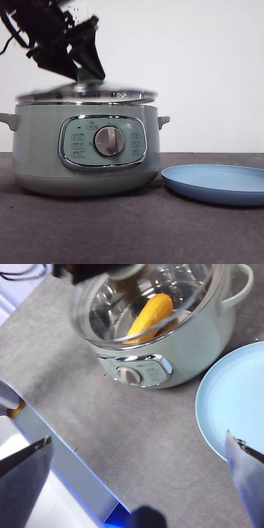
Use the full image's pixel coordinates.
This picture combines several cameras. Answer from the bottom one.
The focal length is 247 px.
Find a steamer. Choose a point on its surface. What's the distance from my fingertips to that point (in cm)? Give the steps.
Where the fingertips would meet: pixel (141, 443), depth ≈ 13.4 cm
Steamer: pixel (192, 347), depth ≈ 34.5 cm
Forward = object depth - fingertip depth = 34.5 - 13.4 = 21.1 cm
Right of the fingertips ≈ 7.2 cm
Down from the fingertips ≈ -9.3 cm
Total distance = √(forward² + right² + down²) = √(21.1² + 7.2² + (-9.3)²) = 24.2 cm
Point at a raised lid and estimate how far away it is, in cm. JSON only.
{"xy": [98, 313], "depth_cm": 43.1}
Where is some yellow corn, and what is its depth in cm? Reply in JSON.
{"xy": [148, 317], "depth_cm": 41.0}
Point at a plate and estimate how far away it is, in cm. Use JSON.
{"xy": [261, 401], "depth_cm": 36.0}
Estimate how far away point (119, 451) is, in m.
0.43
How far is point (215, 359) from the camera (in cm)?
42.6
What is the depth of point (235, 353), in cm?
39.1
